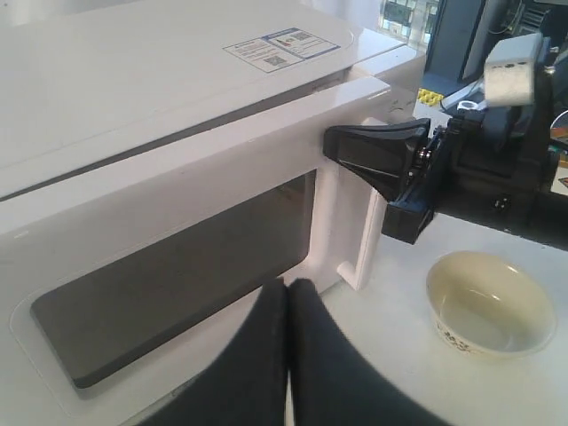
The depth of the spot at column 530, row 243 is 58.3 centimeters.
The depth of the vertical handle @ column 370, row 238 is 44.4 centimeters.
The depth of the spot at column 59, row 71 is 36.4 centimeters.
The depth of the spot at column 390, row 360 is 44.4 centimeters.
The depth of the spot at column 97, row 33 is 43.5 centimeters.
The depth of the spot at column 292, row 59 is 39.2 centimeters.
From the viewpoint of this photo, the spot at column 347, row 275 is 48.4 centimeters away.
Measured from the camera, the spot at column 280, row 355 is 8.1 centimeters away.
